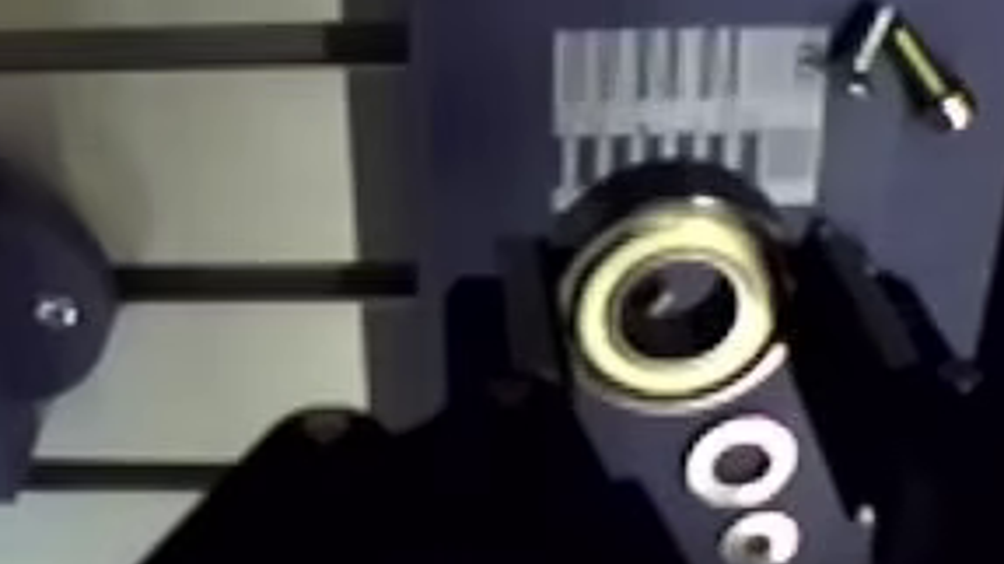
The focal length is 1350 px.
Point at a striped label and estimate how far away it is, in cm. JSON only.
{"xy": [662, 106], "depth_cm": 24.0}
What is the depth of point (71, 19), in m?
0.236
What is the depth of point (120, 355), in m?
0.270
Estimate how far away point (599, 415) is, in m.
0.270
